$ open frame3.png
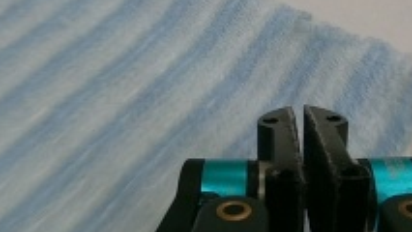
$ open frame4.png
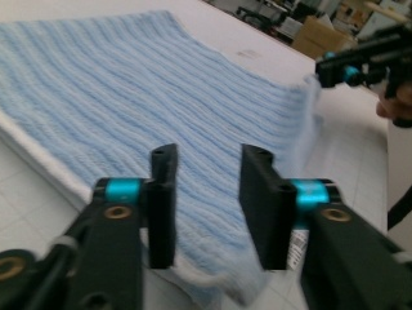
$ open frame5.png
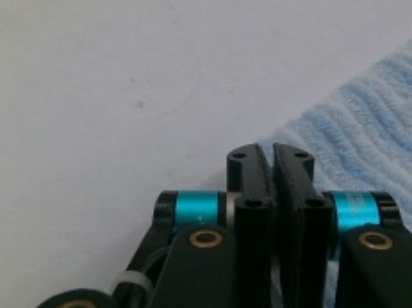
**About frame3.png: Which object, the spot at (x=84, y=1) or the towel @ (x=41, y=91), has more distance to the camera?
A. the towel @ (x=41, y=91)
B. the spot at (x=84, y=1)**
B

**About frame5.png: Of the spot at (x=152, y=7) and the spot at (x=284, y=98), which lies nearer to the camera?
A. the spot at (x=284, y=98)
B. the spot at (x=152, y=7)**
A

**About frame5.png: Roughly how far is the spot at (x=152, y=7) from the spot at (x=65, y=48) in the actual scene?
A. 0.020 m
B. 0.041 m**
B

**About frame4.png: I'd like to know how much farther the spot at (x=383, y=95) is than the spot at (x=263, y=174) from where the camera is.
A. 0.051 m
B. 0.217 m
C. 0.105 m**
B

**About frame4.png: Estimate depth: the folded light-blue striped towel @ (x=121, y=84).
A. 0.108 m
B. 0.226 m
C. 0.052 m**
B

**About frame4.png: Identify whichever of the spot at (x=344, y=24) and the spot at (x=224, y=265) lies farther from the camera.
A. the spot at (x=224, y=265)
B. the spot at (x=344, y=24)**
B

